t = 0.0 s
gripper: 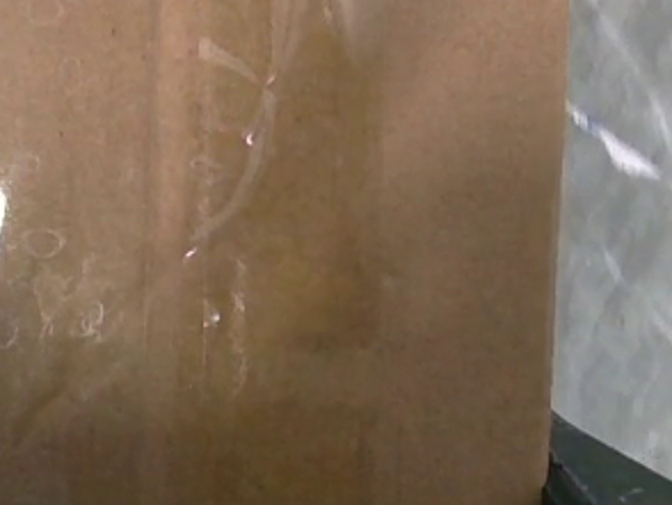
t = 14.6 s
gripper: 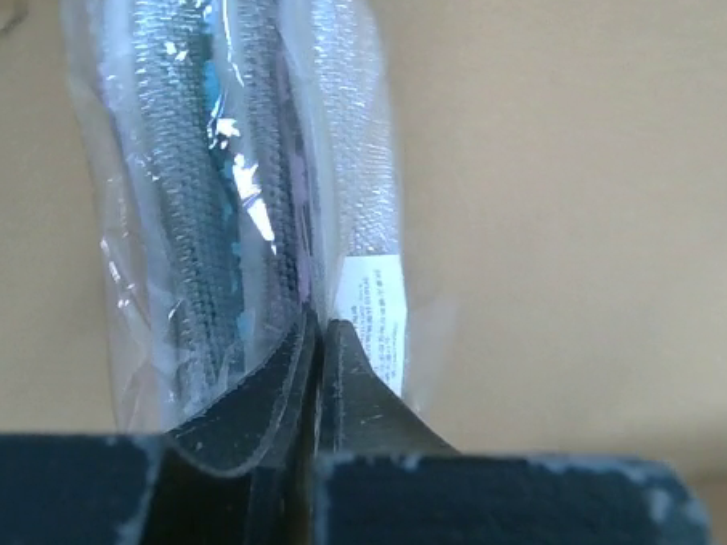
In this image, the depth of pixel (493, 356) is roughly 281 mm.
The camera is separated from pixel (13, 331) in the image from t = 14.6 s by 260 mm.
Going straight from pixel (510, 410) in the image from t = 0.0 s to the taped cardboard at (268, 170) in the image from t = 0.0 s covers 38 mm.
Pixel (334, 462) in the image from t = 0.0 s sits 100 mm from the camera.
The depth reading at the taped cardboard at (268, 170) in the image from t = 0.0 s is 99 mm.
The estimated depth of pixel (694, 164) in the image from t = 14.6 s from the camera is 278 mm.
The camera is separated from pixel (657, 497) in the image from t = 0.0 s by 87 mm.
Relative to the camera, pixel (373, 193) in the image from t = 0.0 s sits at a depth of 100 mm.
